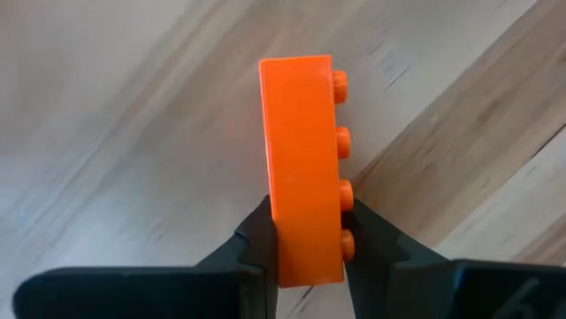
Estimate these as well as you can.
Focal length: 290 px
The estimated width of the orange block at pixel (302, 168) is 20 millimeters.
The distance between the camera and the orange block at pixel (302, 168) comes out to 81 millimeters.
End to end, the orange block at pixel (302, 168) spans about 65 millimeters.
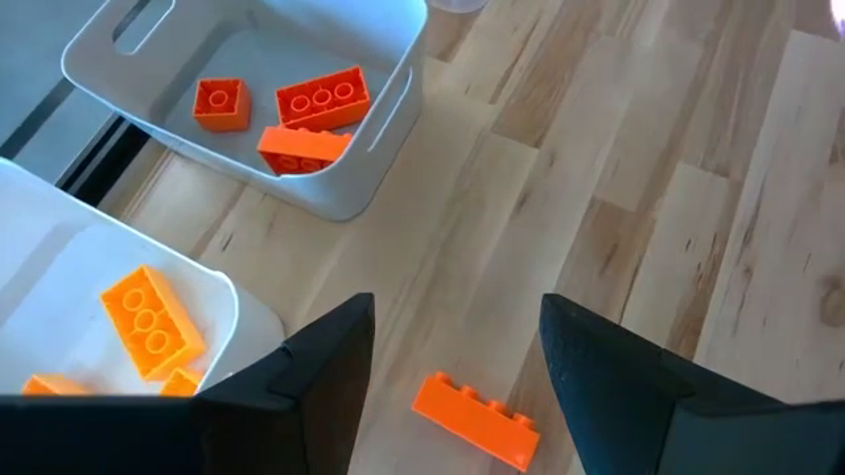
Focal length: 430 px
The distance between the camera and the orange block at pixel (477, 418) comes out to 218 millimeters.
